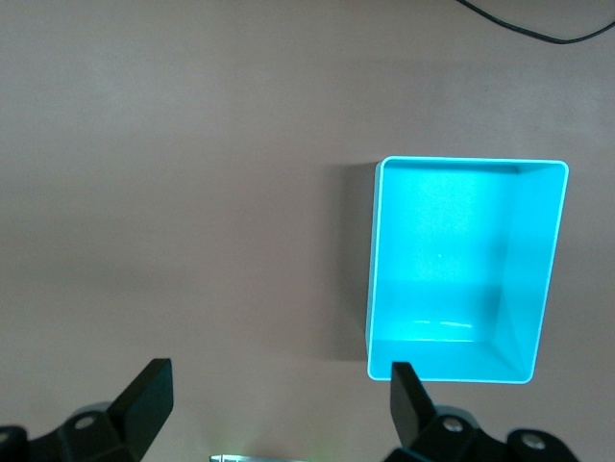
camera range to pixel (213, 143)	53 cm
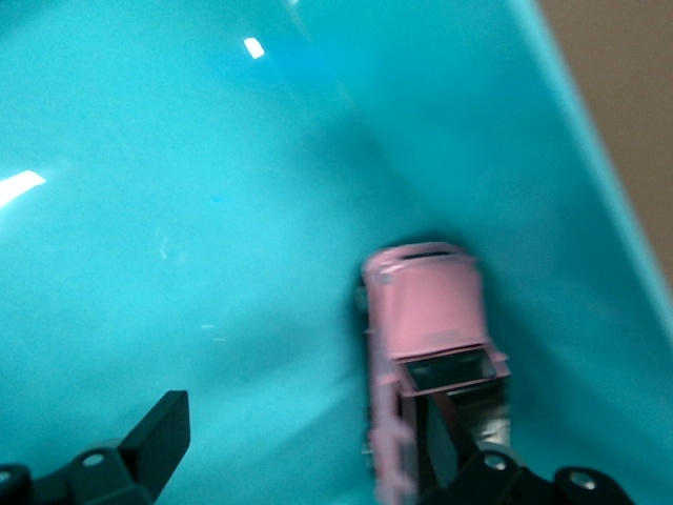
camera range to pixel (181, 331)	16 cm
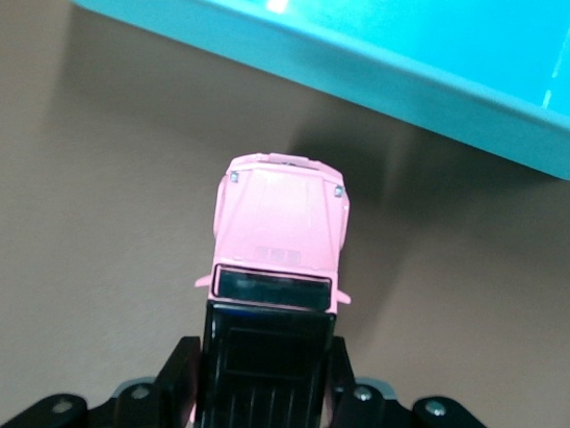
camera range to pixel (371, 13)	20 cm
